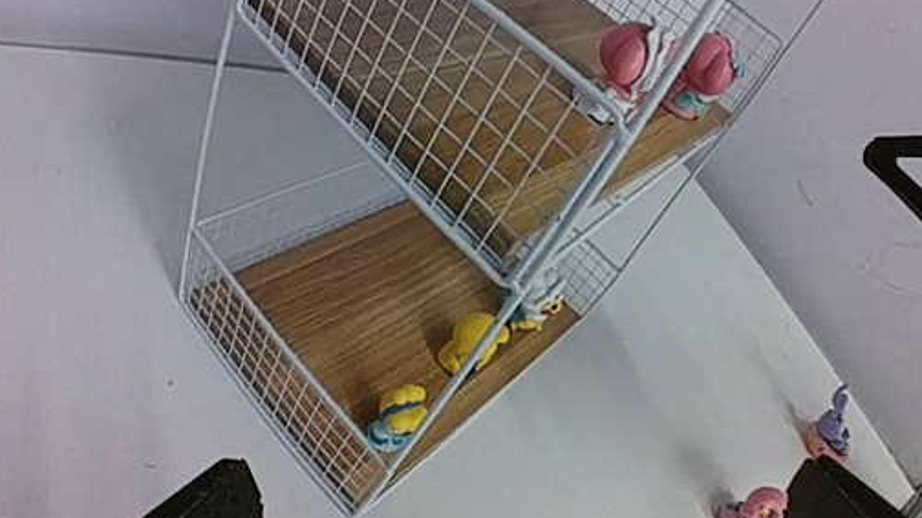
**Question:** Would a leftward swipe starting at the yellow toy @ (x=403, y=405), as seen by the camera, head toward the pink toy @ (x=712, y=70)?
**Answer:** No

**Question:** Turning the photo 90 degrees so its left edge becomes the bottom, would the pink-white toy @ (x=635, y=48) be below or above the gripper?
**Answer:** Above

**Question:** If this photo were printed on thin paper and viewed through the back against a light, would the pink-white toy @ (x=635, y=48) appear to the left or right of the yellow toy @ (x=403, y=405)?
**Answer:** Left

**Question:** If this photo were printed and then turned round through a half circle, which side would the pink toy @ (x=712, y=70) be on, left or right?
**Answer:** Left

